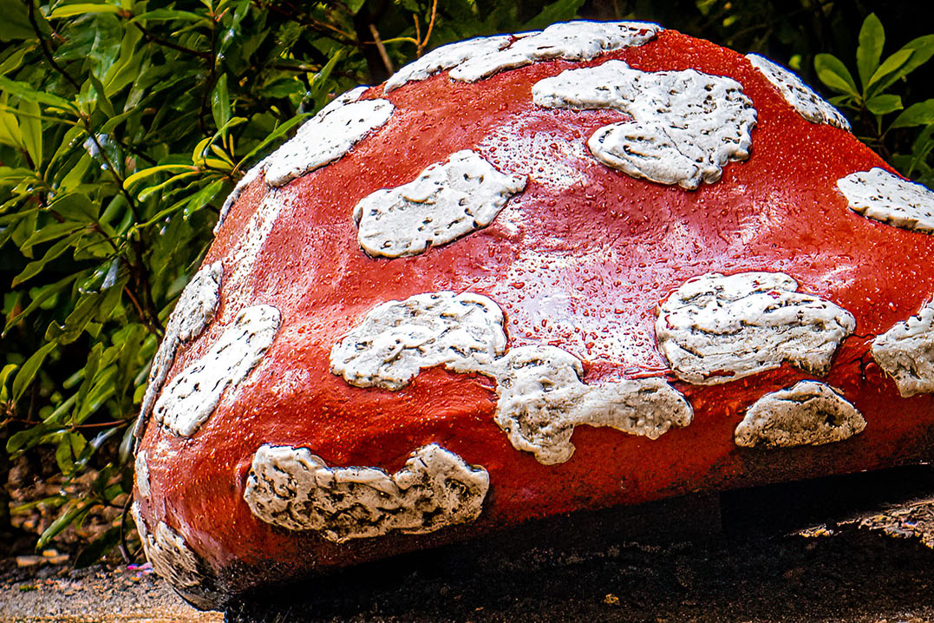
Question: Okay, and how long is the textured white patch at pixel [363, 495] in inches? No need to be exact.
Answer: 8

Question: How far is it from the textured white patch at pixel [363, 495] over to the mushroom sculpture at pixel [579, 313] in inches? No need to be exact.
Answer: 9

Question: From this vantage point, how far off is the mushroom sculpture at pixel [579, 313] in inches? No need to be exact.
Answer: 42

